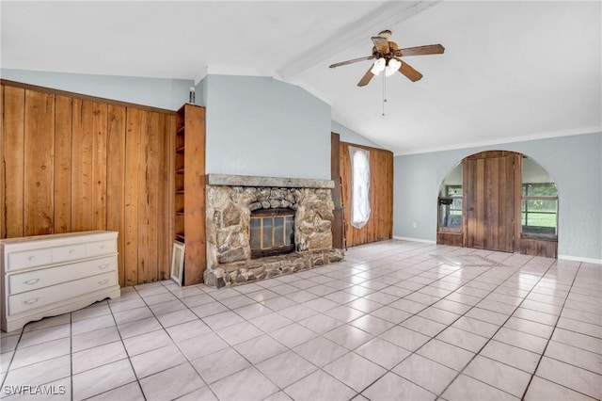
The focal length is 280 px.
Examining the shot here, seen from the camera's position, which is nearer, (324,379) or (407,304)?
(324,379)

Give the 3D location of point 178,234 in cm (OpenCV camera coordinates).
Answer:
(-171, 48, 395)

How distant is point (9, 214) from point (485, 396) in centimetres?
430

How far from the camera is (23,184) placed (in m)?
2.91

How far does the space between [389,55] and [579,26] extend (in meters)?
1.92

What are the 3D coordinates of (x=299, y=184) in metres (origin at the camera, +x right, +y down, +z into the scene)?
(-0.02, -0.26, 4.47)

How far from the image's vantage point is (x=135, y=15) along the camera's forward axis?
251 cm

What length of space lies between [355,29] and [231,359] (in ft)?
11.0

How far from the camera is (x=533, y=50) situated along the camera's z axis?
10.6 feet

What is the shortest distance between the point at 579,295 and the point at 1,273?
235 inches

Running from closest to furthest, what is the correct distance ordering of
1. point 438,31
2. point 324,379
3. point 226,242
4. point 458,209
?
point 324,379 → point 438,31 → point 226,242 → point 458,209

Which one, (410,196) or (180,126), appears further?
(410,196)

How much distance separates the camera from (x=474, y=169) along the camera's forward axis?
638cm

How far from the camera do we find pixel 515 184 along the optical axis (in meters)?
5.80

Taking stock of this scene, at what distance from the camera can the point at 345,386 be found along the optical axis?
1.73m

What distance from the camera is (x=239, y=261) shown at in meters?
3.89

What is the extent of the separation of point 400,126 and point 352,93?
1.71 metres

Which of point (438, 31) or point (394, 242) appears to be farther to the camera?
point (394, 242)

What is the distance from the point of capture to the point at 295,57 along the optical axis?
12.3 ft

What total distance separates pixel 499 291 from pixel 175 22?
185 inches

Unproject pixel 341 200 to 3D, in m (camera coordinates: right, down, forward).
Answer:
(0.91, -0.01, 6.25)

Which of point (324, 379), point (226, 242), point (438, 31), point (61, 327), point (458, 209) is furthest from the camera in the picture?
point (458, 209)

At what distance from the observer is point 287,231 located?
15.0 feet
